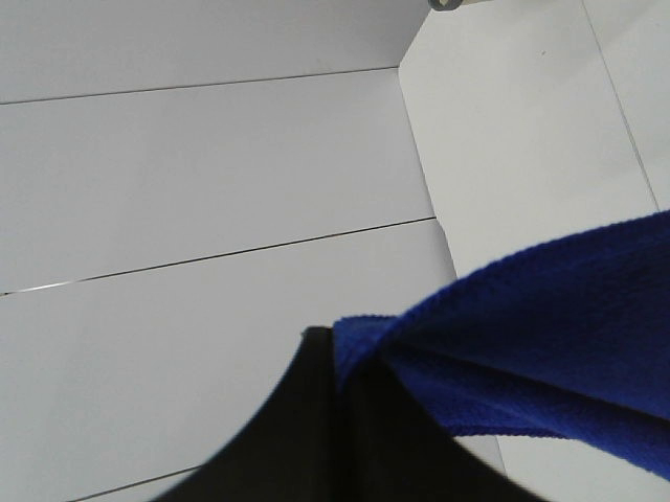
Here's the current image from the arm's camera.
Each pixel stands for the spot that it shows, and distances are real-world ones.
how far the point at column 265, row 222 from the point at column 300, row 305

195 mm

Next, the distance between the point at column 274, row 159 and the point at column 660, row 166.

747 mm

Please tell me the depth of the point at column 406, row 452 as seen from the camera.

70 mm

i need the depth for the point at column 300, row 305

1078 mm

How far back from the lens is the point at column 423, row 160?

1208 mm

